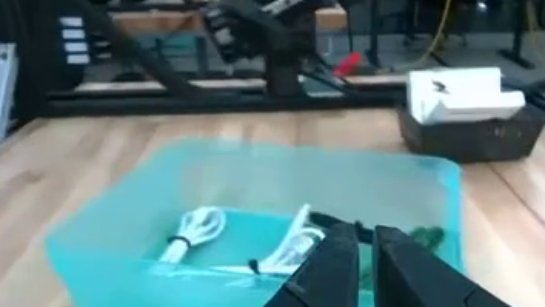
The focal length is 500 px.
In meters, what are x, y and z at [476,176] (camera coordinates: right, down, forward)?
(0.219, 0.025, 0.519)

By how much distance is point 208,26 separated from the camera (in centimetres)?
49.4

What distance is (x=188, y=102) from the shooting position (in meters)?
0.74

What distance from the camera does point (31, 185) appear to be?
548 mm

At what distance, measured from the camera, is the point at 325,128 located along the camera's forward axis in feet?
2.19

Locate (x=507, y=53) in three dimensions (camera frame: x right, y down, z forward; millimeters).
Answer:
(2022, -863, 4152)

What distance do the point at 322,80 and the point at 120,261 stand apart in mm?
522

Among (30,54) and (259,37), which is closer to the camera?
(259,37)

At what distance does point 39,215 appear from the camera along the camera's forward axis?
0.49 meters

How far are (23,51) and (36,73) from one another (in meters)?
0.03

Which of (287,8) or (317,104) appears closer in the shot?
(287,8)

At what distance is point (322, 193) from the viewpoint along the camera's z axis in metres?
0.45

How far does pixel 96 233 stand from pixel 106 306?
0.197ft

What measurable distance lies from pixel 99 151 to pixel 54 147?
6.5cm

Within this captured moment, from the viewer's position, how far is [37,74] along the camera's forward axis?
730 millimetres

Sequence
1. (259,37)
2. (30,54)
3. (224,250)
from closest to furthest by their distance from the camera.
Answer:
(224,250) → (259,37) → (30,54)

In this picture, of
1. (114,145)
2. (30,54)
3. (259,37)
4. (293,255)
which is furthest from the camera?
(30,54)

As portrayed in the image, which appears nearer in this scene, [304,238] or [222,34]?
[304,238]

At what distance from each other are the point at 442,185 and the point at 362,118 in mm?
314

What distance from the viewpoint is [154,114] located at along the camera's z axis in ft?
2.46

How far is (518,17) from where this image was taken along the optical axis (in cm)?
415.7

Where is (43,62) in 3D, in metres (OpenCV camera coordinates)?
(-0.319, -0.128, 0.746)

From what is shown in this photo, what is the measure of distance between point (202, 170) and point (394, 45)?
4116 millimetres
